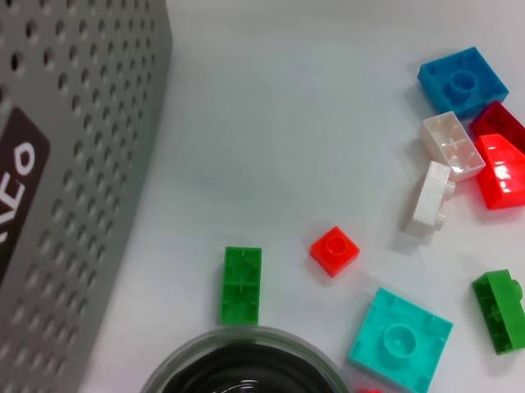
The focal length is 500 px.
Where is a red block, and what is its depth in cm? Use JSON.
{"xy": [334, 250], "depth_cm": 21.5}
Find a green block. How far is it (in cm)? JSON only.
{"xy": [498, 292], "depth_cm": 19.9}
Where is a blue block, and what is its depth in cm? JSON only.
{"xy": [402, 339], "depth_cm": 19.8}
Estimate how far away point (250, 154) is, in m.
0.243
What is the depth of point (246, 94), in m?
0.258
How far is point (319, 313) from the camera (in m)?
0.211
